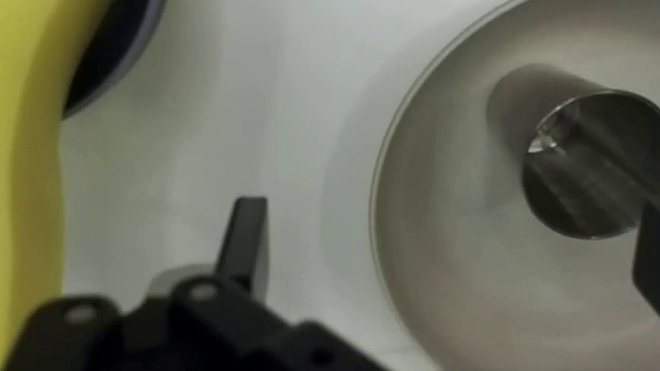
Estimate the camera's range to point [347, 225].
The depth is 36.6 cm.

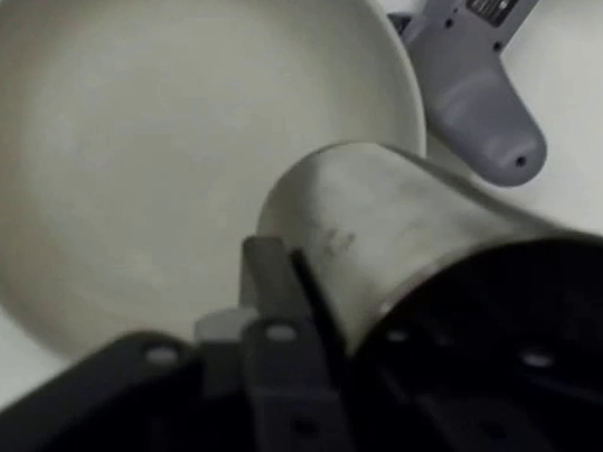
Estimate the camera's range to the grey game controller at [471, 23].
The depth is 41.0 cm.

